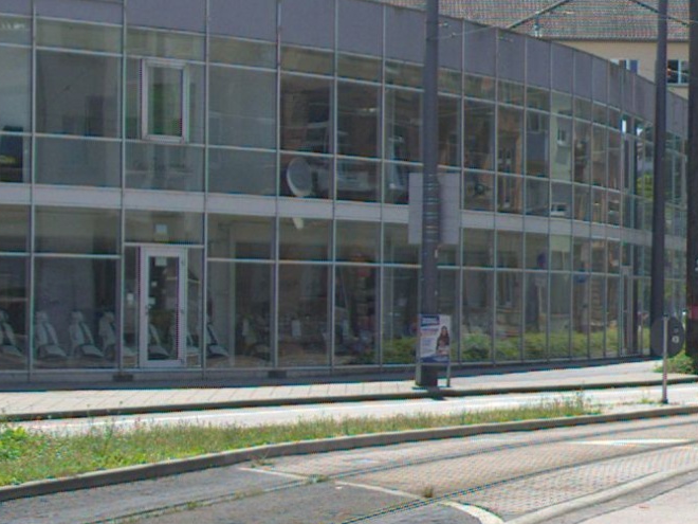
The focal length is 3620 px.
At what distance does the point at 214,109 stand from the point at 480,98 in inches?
304

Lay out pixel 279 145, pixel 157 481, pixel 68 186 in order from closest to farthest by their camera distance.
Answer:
pixel 157 481
pixel 68 186
pixel 279 145

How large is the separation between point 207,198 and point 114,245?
2336mm

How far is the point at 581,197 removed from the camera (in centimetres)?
7949

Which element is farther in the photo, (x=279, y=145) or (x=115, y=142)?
(x=279, y=145)

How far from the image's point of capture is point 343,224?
67.5 m

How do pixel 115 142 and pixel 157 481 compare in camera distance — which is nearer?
pixel 157 481

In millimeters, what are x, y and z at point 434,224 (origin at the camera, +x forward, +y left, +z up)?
(70862, -1665, 711)

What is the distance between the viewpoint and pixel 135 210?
6253cm

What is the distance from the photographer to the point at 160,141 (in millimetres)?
63017

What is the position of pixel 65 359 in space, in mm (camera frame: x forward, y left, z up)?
(61247, 4750, -1622)

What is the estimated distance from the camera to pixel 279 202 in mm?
65750

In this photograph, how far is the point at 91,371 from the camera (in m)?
61.8

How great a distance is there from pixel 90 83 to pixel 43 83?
6.31 m

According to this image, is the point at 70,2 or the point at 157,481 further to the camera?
the point at 70,2

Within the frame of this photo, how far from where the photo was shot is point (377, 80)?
71.3 metres

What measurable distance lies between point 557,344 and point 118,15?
60.0ft

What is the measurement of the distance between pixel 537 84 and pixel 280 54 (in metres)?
10.8

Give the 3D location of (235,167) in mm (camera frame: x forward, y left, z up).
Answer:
(64686, 2019, 1660)

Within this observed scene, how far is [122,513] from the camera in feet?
81.9

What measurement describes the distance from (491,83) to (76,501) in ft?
159

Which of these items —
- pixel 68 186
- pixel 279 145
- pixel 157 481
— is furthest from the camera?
pixel 279 145

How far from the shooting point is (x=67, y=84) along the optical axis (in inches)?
2415
